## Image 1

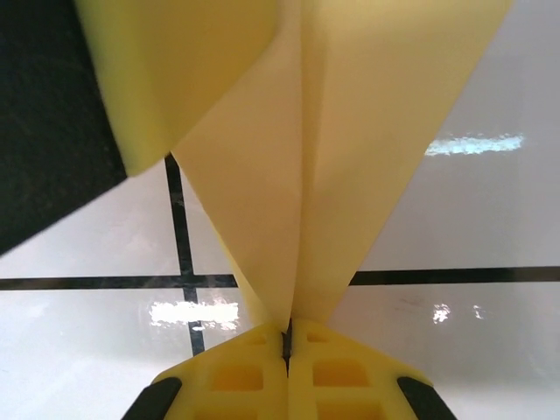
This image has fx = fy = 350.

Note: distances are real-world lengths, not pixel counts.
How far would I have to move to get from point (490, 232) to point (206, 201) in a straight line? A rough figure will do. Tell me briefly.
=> Roughly 3 inches in a straight line.
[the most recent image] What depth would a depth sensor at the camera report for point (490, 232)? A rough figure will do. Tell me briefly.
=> About 3 inches.
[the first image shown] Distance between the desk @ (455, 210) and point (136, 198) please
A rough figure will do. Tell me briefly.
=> It comes to 3 inches.
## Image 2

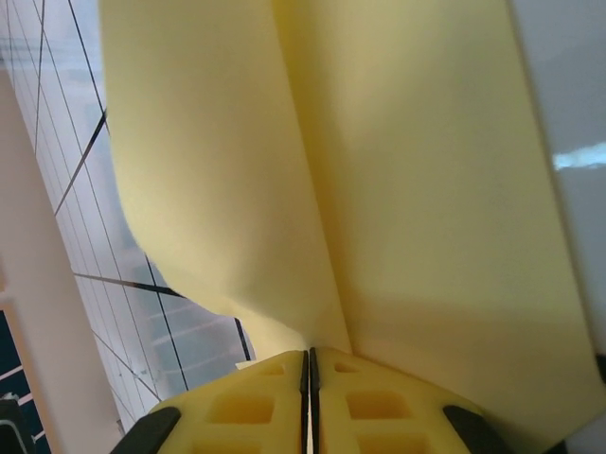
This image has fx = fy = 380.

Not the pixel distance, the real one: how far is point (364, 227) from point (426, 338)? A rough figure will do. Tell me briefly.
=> Looks like 1 inch.
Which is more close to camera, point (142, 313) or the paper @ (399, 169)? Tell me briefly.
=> The paper @ (399, 169), it seems.
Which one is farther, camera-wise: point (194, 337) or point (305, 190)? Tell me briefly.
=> Point (194, 337) is deeper.
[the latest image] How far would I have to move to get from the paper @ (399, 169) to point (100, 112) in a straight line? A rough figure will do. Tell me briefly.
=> Around 8 inches, point to point.
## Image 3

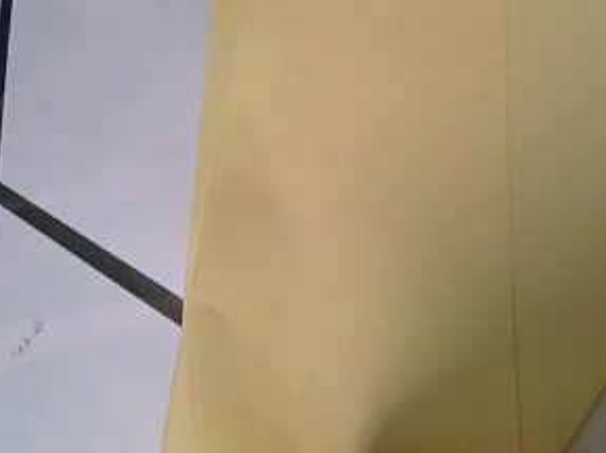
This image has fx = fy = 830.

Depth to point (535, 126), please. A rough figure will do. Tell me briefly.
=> Point (535, 126) sits about 3 inches away.
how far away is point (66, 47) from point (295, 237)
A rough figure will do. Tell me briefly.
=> It's about 2 inches.
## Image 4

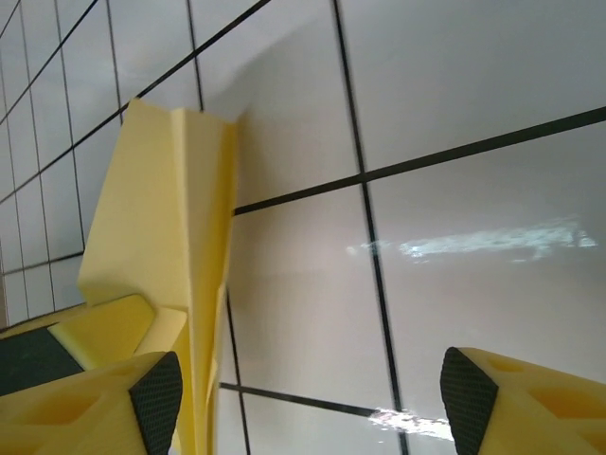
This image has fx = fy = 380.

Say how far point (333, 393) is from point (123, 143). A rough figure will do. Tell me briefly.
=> That's roughly 6 inches.
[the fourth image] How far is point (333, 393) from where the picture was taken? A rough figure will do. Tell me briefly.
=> Looks like 7 inches.
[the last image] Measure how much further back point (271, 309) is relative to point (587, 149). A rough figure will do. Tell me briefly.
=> Point (271, 309) is farther by 3 inches.
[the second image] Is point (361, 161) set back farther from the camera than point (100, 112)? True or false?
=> false
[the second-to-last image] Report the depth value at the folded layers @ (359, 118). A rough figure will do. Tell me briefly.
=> Somewhere near 4 inches.
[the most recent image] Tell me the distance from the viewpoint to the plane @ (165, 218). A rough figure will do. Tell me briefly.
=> About 7 inches.
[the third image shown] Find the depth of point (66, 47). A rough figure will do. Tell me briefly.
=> Depth: 5 inches.
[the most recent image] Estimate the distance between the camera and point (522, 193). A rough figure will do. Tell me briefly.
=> Maybe 5 inches.
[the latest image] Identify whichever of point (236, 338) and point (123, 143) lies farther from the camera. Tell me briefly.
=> Point (236, 338) is further away.
